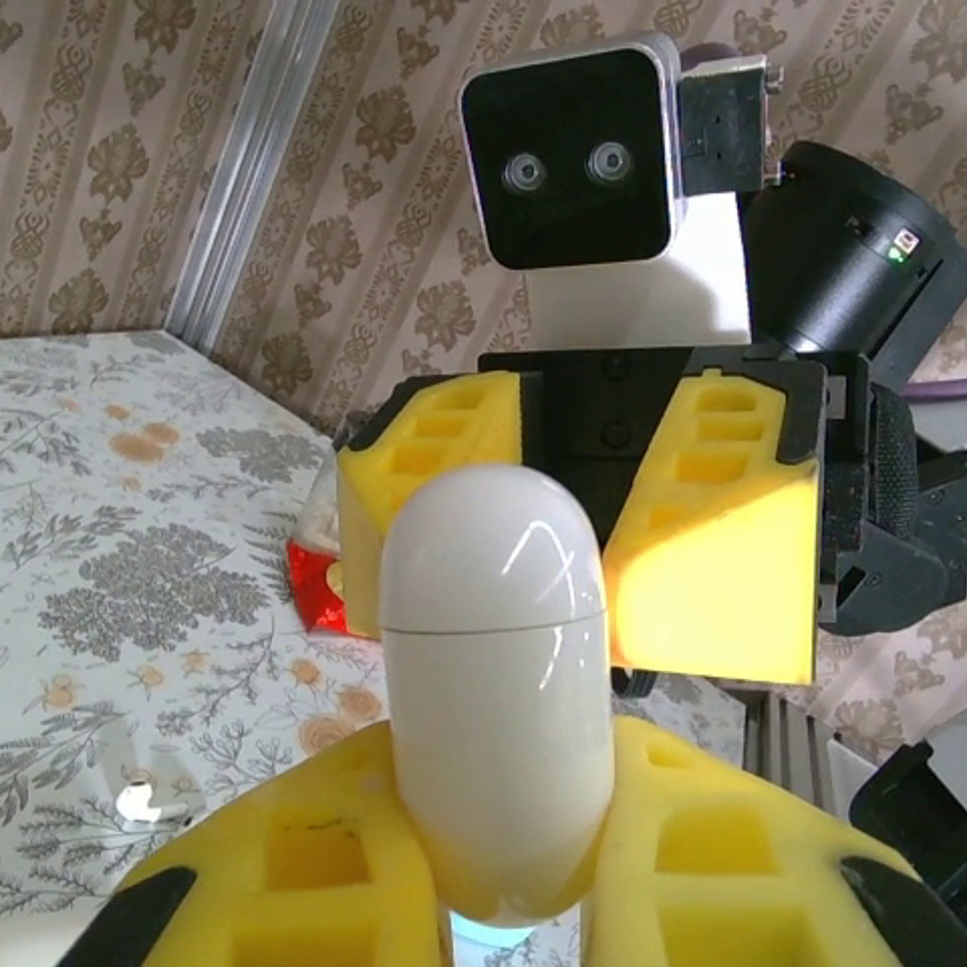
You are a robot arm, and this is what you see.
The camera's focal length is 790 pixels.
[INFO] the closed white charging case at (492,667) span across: 19 mm
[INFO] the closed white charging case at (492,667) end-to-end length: 39 mm
